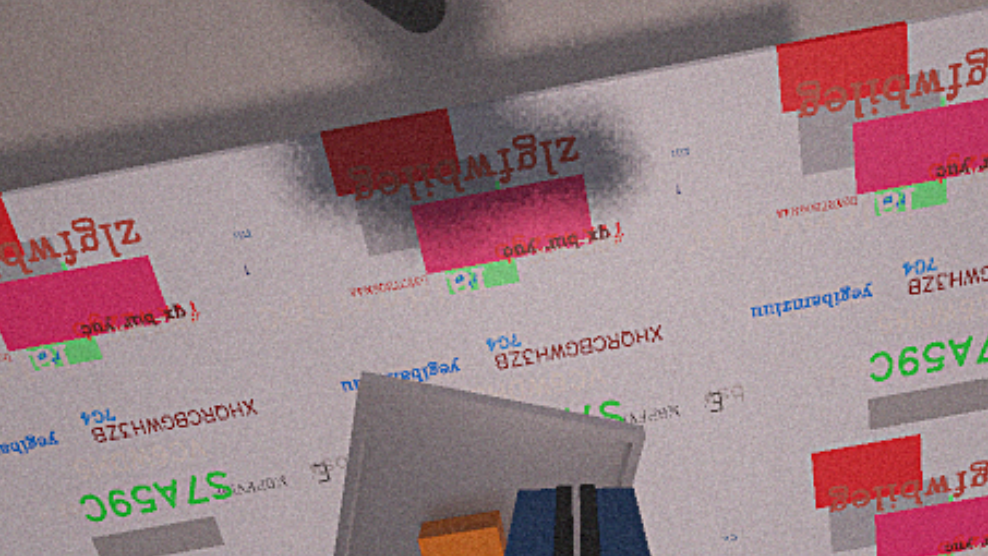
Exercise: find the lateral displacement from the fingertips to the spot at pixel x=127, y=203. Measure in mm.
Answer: Left 207 mm.
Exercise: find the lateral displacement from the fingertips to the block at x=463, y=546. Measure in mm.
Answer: Left 56 mm.
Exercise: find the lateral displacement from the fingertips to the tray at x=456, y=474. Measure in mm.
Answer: Left 61 mm.
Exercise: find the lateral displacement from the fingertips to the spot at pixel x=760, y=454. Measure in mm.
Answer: Right 101 mm.
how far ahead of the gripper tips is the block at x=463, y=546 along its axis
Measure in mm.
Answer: 241 mm.
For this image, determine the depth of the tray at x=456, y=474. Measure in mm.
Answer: 379 mm.
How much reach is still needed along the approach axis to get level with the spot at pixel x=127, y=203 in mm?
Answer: 255 mm.
